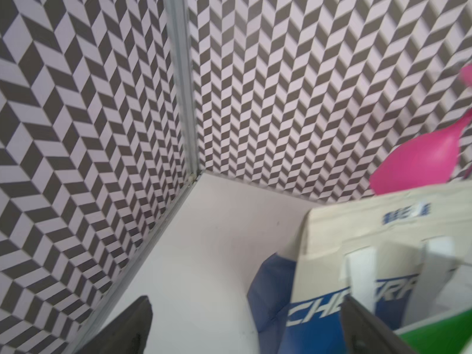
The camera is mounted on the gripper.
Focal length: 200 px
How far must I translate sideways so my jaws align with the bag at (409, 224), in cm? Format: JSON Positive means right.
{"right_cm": 14.4}
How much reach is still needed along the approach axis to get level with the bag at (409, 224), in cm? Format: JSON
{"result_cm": 7.4}
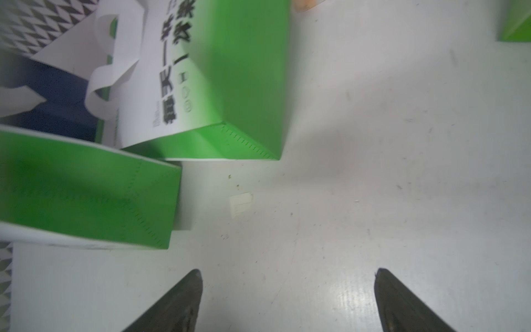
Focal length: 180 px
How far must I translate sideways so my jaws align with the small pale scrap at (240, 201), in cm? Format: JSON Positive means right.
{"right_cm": -5.1}
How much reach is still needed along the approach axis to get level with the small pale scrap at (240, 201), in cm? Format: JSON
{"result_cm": 13.8}
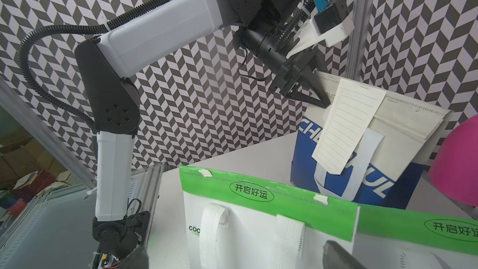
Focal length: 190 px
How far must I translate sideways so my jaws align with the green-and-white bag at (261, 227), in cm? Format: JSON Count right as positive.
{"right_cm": 3.7}
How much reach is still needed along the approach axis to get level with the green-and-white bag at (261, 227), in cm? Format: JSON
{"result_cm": 7.9}
